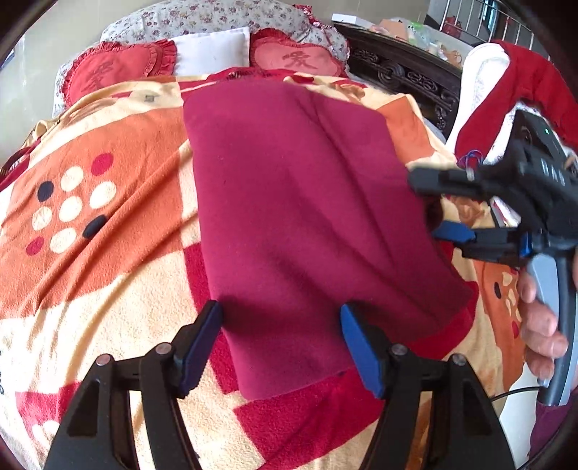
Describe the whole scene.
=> A dark magenta cloth item is spread on a bed covered in an orange, cream and red patterned fabric with dots, with red and white pillows at the far end. Two black gripper fingers with blue inner sides reach in from the bottom, while a hand on the right holds a similar gripper at the cloth's edge. Behind the bed on the right are a dark carved piece of furniture and some red and white fabric.
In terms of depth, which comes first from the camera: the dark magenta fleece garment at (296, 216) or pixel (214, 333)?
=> pixel (214, 333)
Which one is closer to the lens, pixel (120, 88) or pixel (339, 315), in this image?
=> pixel (339, 315)
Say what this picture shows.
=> A dark magenta piece of fabric lies on a bed with a colorful patterned cover, with black and blue gripper fingers in front of it and another gripper holding its right side.
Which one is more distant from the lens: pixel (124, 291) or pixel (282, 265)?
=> pixel (124, 291)
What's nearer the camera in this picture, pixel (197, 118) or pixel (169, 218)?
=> pixel (197, 118)
